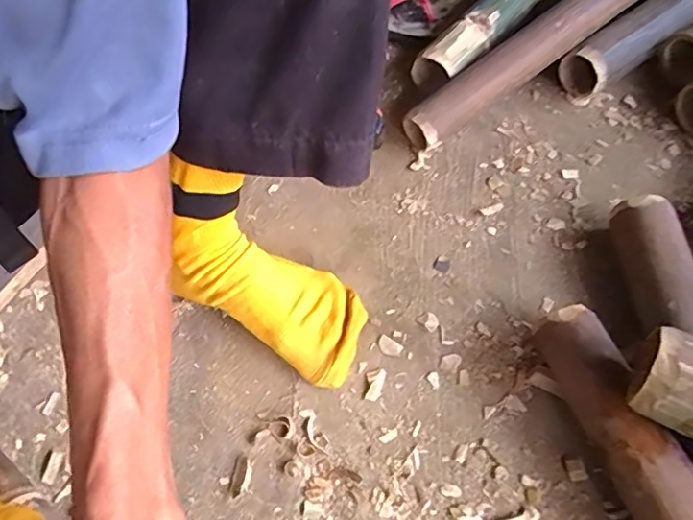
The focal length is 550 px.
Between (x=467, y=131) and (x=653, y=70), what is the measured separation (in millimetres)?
208

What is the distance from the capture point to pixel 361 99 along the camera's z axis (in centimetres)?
33.0

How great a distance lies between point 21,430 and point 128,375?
0.952 ft

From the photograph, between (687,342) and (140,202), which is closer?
(140,202)

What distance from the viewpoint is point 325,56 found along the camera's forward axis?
12.29 inches

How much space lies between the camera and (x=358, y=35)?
0.304 m

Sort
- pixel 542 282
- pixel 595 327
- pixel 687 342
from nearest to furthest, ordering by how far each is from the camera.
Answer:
1. pixel 687 342
2. pixel 595 327
3. pixel 542 282

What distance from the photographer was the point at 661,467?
14.64 inches

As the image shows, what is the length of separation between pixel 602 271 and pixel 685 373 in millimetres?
165

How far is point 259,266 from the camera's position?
473 millimetres

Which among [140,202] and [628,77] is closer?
[140,202]

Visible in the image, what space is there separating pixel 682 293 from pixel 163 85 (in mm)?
403

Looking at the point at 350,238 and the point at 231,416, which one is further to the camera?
the point at 350,238

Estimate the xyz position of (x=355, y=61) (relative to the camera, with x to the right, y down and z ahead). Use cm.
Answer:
(0.5, -11.4, 31.3)

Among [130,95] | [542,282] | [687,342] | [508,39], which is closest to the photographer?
[130,95]

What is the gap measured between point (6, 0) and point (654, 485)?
0.443 m

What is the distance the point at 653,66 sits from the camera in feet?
1.968

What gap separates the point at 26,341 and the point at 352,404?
30.4 centimetres

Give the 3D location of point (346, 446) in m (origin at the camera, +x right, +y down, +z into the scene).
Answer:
(0.000, 0.148, 0.445)

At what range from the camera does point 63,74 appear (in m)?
0.242

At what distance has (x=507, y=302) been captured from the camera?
499 millimetres

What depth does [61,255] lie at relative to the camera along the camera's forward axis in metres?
0.262

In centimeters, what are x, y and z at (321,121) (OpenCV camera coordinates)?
(-1.6, -8.7, 34.1)
